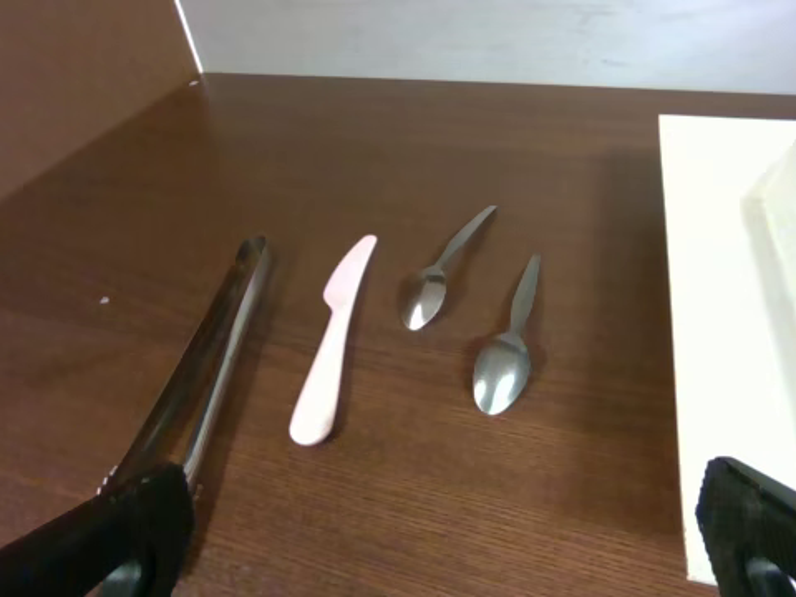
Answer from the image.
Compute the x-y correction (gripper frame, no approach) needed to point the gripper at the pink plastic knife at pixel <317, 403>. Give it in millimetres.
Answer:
Left: 67mm, then down: 97mm
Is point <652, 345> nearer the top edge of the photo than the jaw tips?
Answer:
Yes
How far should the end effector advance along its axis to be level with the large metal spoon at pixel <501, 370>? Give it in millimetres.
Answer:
159mm
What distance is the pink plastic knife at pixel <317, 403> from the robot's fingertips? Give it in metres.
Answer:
0.194m
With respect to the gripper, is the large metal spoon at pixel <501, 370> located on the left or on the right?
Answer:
Right
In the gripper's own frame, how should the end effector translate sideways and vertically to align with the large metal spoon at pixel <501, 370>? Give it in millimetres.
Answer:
Right: 27mm, then down: 80mm
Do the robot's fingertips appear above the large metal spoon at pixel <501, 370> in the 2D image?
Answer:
No
